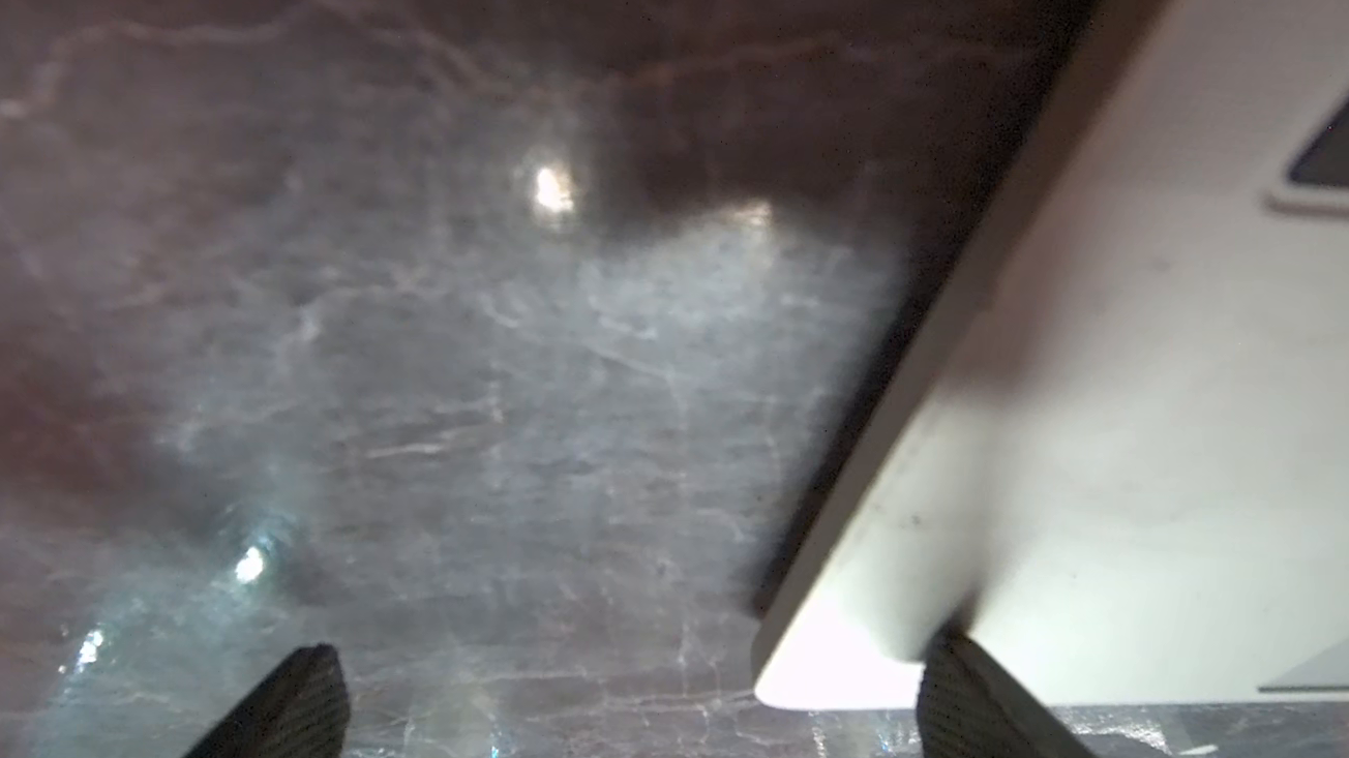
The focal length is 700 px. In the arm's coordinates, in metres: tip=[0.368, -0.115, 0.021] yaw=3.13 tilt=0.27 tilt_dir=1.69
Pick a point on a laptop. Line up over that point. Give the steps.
Laptop: pixel (1242, 455)
Going straight down, the gripper lands at: (631, 601)
Error right in the image ≈ 0.062 m
Error up in the image ≈ 0.042 m
Image right, in the arm's axes = (cos(yaw), sin(yaw)) = (cos(3.13), sin(3.13)) = (-1.000, 0.012)
Image up, in the arm's axes = (-sin(yaw), cos(yaw)) = (-0.012, -1.000)
Move = error right × image right + error up × image up = 0.062 × (-1.000, 0.012) + 0.042 × (-0.012, -1.000) = (-0.063, -0.041) m
Goal = tip + move = (0.368, -0.115) + (-0.063, -0.041) = (0.305, -0.156) m
Length of the move = √((-0.063)² + (-0.041)²) = 0.075 m
Lined up before moving (within 0.02 m)? 0.075 ≥ 0.02, so no
